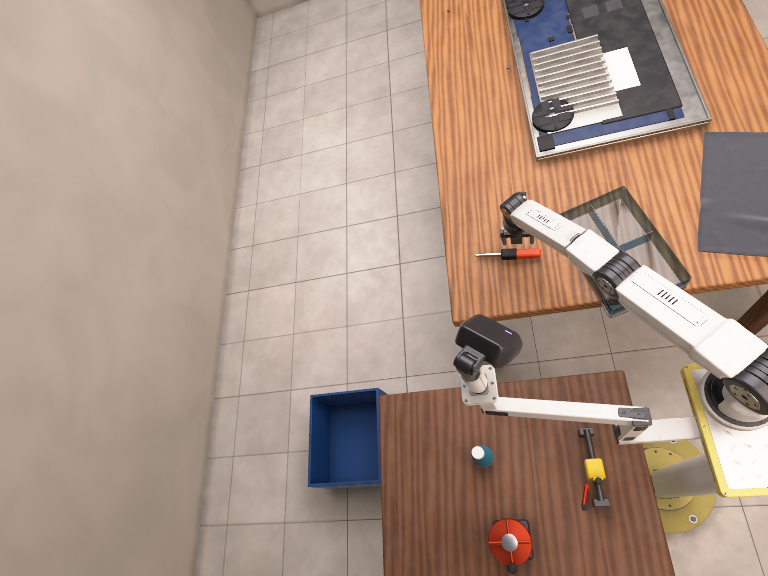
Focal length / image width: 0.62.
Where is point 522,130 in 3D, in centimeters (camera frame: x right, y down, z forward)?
(48.9, -55.6, 170.9)

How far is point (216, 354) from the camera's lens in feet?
8.63

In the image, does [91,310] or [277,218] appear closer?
[91,310]

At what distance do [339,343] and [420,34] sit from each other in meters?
2.13

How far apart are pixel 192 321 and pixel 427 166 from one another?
4.985ft

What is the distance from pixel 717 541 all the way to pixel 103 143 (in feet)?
9.38

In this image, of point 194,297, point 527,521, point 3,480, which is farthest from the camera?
point 194,297

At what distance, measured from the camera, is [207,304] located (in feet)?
8.61

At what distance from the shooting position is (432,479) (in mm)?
1339

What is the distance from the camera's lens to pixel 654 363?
1983mm

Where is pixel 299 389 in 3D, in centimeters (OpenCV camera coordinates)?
(-42.3, 50.8, 242.2)

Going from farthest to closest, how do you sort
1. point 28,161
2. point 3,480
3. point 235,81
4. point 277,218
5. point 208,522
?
point 235,81, point 277,218, point 208,522, point 28,161, point 3,480

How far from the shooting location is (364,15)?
11.252 ft

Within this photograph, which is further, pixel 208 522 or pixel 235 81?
pixel 235 81

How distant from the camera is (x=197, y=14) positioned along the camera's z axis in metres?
2.99

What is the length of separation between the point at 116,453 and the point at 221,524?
25.54 inches

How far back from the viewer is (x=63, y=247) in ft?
6.00

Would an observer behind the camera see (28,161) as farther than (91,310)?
No

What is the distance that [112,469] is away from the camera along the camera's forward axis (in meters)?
1.88

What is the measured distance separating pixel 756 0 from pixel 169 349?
3457mm

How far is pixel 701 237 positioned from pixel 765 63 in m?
0.66

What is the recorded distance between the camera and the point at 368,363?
236.5 cm

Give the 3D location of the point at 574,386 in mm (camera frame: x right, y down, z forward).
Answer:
(521, 270, 1323)
